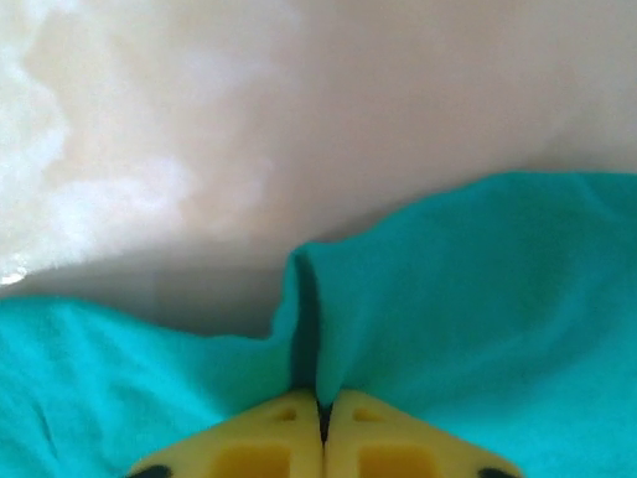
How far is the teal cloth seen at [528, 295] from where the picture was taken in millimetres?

84 millimetres

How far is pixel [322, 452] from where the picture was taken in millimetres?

68 millimetres

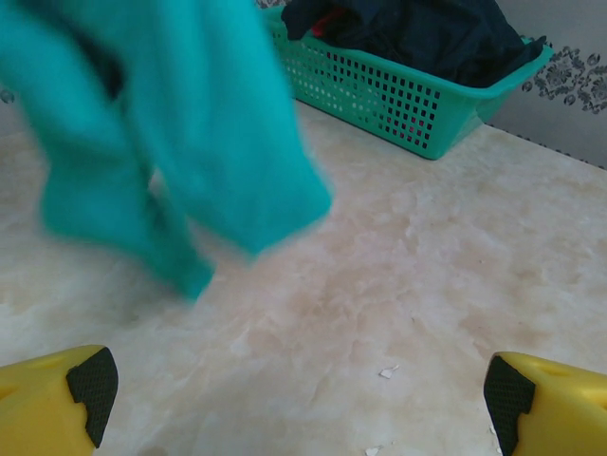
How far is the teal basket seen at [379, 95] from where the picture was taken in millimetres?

444 millimetres

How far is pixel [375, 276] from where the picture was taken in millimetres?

316 millimetres

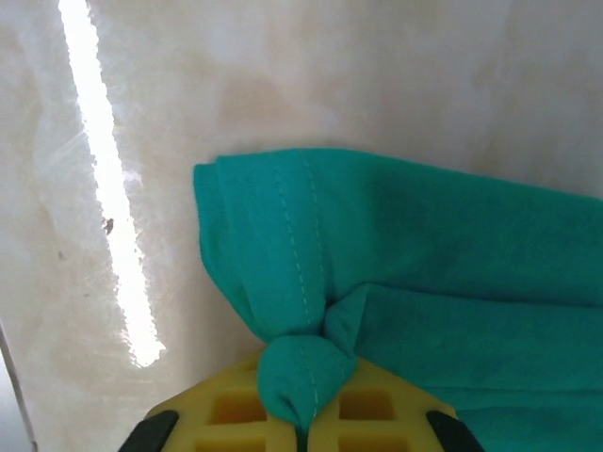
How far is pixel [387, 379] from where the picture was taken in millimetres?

74 millimetres

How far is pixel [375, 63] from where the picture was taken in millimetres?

81 millimetres

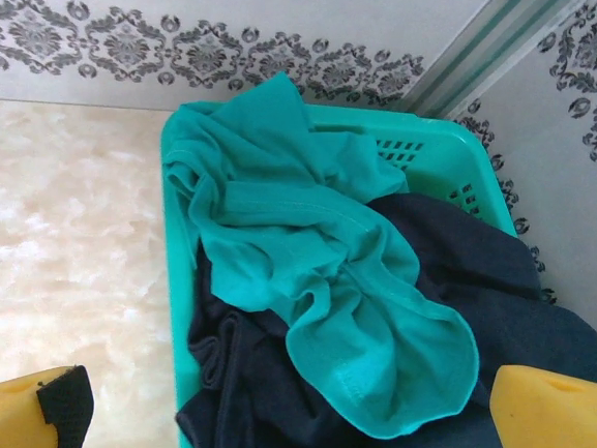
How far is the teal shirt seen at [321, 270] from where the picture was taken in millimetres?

216 millimetres

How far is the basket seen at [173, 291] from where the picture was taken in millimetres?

214 millimetres

